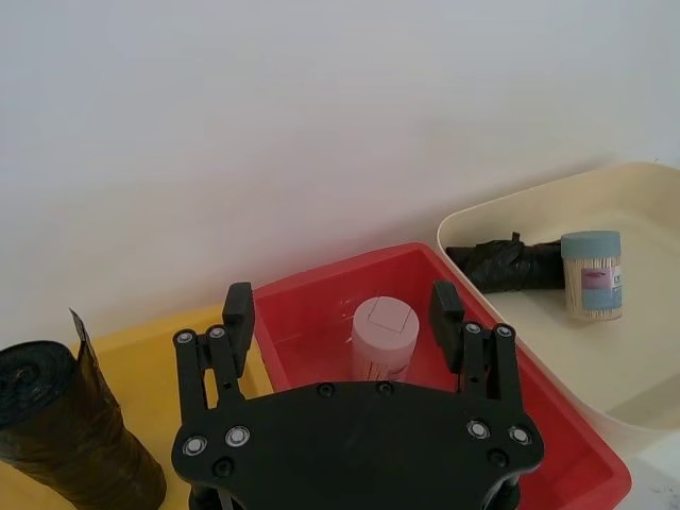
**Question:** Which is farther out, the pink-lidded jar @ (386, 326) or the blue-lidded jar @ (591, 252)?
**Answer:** the blue-lidded jar

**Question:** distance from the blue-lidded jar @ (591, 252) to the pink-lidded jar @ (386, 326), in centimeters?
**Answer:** ~23 centimeters

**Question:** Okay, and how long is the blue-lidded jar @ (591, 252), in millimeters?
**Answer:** ~88 millimeters

